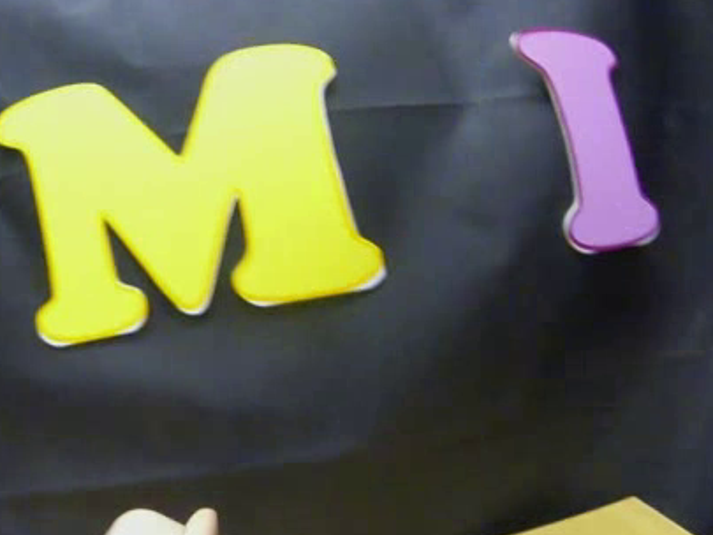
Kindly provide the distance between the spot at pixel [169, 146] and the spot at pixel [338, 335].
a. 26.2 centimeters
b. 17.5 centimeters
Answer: a
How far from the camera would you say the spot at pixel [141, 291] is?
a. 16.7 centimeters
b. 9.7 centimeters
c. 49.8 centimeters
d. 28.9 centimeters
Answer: c
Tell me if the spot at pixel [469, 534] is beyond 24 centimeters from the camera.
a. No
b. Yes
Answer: b
